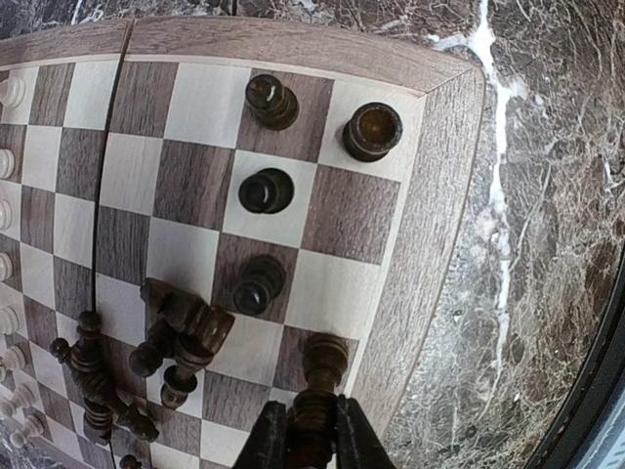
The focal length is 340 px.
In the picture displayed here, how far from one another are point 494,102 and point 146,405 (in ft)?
0.72

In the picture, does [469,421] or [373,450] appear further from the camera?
[469,421]

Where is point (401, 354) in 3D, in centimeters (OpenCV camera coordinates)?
(3.9, 4.7, 12.4)

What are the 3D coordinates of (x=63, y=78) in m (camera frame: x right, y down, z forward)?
(-0.112, -0.073, 0.117)

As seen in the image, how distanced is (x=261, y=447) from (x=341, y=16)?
15.9 centimetres

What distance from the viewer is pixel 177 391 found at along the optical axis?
0.12 m

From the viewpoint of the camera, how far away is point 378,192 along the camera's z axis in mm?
114

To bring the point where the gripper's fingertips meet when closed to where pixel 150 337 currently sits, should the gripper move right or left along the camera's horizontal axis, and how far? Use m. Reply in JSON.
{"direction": "left", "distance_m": 0.062}

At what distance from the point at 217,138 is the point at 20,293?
148 millimetres

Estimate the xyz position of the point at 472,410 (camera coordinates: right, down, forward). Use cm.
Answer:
(9.3, 9.6, 15.2)

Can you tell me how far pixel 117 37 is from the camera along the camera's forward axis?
0.365ft

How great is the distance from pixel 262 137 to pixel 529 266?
135 millimetres

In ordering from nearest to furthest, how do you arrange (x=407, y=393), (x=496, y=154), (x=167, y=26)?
(x=167, y=26)
(x=496, y=154)
(x=407, y=393)

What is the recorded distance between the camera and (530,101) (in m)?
0.12

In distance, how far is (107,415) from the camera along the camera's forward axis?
132mm

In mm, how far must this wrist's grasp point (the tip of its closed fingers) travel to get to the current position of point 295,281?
48

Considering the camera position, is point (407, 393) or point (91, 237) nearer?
point (91, 237)

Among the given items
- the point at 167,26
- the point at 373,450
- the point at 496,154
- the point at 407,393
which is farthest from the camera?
the point at 407,393

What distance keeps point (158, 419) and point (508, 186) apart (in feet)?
0.67

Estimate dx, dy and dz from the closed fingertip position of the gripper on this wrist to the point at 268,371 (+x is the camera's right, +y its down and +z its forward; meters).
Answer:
(-0.017, 0.002, 0.038)

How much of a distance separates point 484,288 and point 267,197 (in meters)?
0.11

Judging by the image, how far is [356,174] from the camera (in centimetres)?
11.4

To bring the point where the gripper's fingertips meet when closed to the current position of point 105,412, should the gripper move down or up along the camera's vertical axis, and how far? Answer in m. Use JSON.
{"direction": "down", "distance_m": 0.034}

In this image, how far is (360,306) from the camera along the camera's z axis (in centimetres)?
12.2

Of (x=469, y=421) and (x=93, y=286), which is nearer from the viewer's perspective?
(x=93, y=286)

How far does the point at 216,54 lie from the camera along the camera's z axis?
11.0 centimetres

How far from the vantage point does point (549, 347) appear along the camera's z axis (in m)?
0.14
